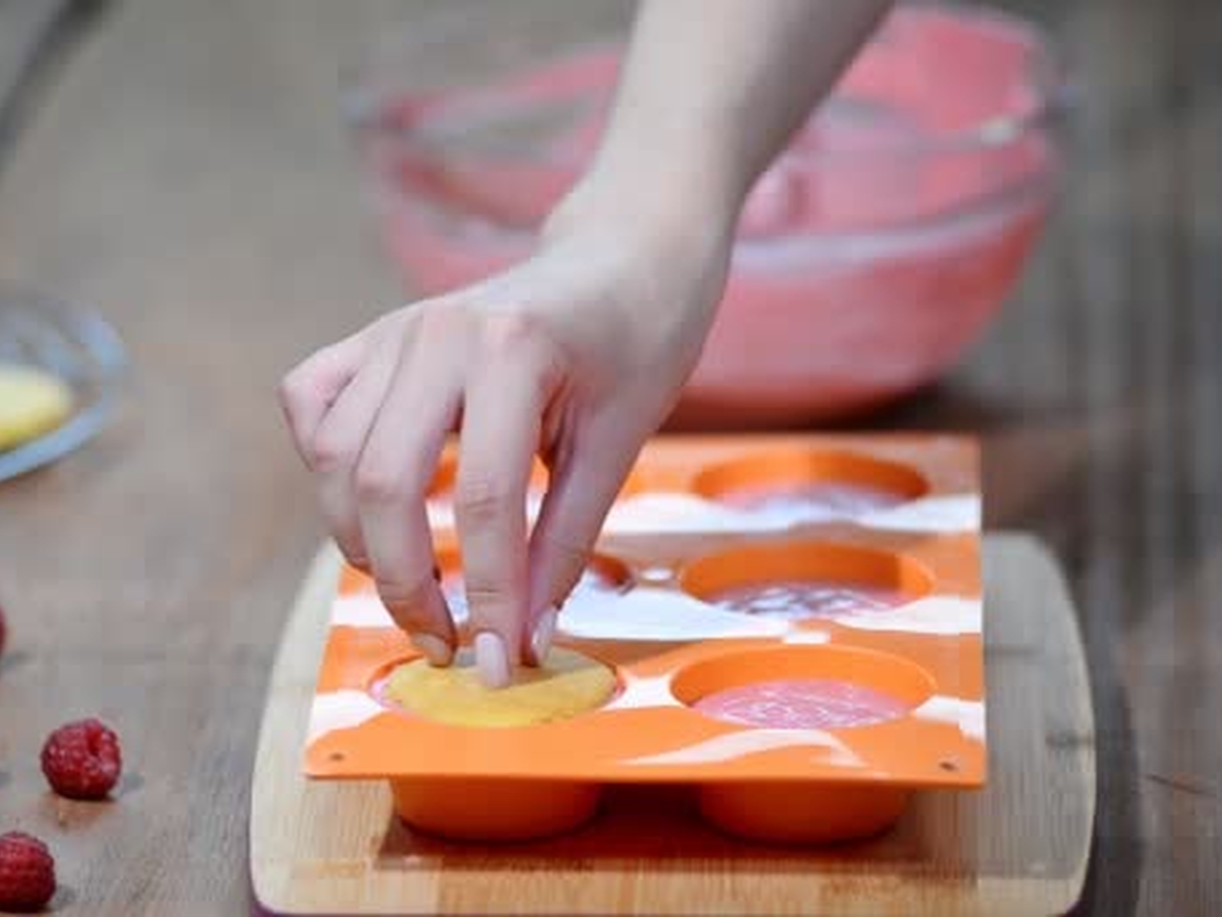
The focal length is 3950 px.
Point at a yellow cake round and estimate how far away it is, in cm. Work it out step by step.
Location: (505, 703)
Opposite edges: (387, 695), (615, 687)
Size in the image = √((615 − 387)² + (695 − 687)²) = 228 px
Actual size ≈ 6.0 cm
Distance = focal length × actual size ÷ size in the image = 3950 × 6.0 ÷ 228 = 103.9 cm
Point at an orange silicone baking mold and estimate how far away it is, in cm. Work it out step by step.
Location: (708, 655)
Opposite edges: (306, 757), (976, 580)
Size in the image = √((976 − 306)² + (757 − 580)²) = 693 px
Actual size ≈ 18.6 cm
Distance = focal length × actual size ÷ size in the image = 3950 × 18.6 ÷ 693 = 106.0 cm
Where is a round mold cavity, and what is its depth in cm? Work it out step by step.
Location: (805, 687)
Opposite edges: (671, 687), (933, 687)
Size in the image = 933 − 671 = 262 px
Actual size ≈ 7.0 cm
Distance = focal length × actual size ÷ size in the image = 3950 × 7.0 ÷ 262 = 105.5 cm
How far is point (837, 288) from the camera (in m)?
1.315
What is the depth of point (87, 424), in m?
1.399
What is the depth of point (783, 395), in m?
1.346
